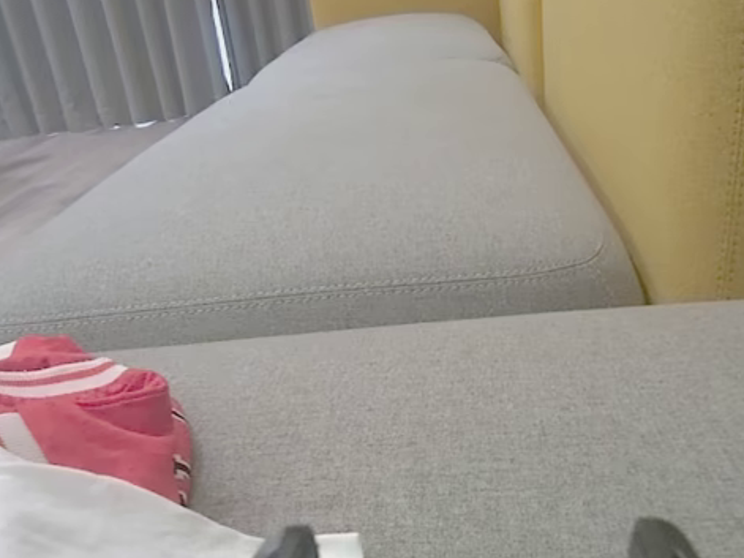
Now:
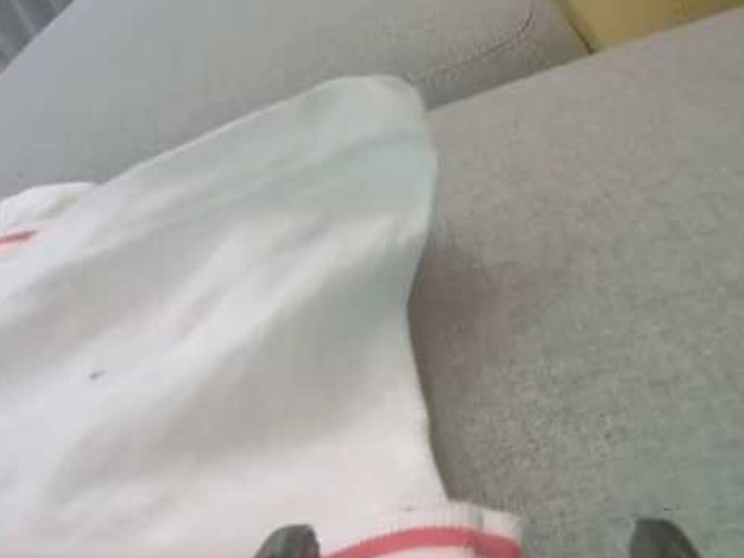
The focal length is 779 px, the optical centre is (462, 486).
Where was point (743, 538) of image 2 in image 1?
out of view
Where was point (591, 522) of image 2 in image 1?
out of view
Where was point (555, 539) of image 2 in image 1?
out of view
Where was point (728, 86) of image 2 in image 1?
out of view
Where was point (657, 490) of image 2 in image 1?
out of view
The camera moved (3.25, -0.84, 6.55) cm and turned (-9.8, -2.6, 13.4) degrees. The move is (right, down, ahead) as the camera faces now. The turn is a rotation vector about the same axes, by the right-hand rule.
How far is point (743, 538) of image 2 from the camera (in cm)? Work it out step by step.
Match in image 1: out of view, so can't triangulate
Estimated depth ≈ 11.5 cm
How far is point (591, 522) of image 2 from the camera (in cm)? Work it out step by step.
Match in image 1: out of view, so can't triangulate
Estimated depth ≈ 12.5 cm
